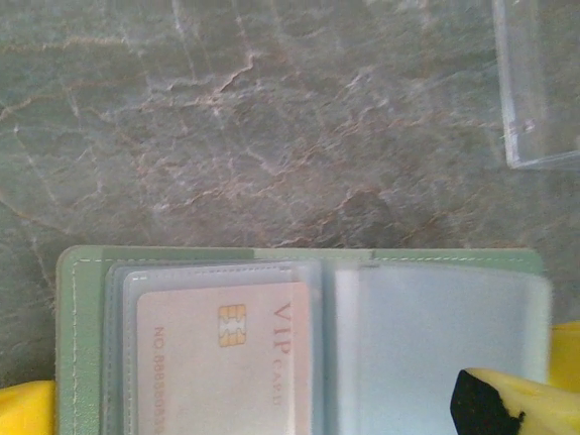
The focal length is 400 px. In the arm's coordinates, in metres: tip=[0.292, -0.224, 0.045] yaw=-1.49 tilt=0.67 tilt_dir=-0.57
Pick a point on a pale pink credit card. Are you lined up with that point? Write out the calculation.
Pale pink credit card: at (212, 384)
Where the gripper would land if it went straight down: (231, 373)
Error right in the image: about -0.006 m
Error up in the image: about -0.003 m
Image right, in the arm's axes = (cos(yaw), sin(yaw)) = (cos(-1.49), sin(-1.49)) = (0.081, -0.997)
Image up, in the arm's axes = (-sin(yaw), cos(yaw)) = (0.997, 0.081)
Move = error right * image right + error up * image up = -0.006 * (0.081, -0.997) + (-0.003) * (0.997, 0.081) = (-0.003, 0.006) m
Target = tip + move = (0.292, -0.224) + (-0.003, 0.006) = (0.289, -0.218) m
Length of the move = sqrt((-0.003)^2 + 0.006^2) = 0.007 m
Lined up (within 0.02 m)? 0.007 < 0.02, so yes
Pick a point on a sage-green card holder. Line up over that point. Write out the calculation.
Sage-green card holder: at (76, 333)
Where the gripper would land if it went straight down: (231, 373)
Error right in the image: about -0.039 m
Error up in the image: about 0.012 m
Image right, in the arm's axes = (cos(yaw), sin(yaw)) = (cos(-1.49), sin(-1.49)) = (0.081, -0.997)
Image up, in the arm's axes = (-sin(yaw), cos(yaw)) = (0.997, 0.081)
Move = error right * image right + error up * image up = -0.039 * (0.081, -0.997) + 0.012 * (0.997, 0.081) = (0.009, 0.040) m
Target = tip + move = (0.292, -0.224) + (0.009, 0.040) = (0.301, -0.184) m
Length of the move = sqrt(0.009^2 + 0.040^2) = 0.041 m
Lined up before the move (within 0.02 m)? 0.041 >= 0.02, so no
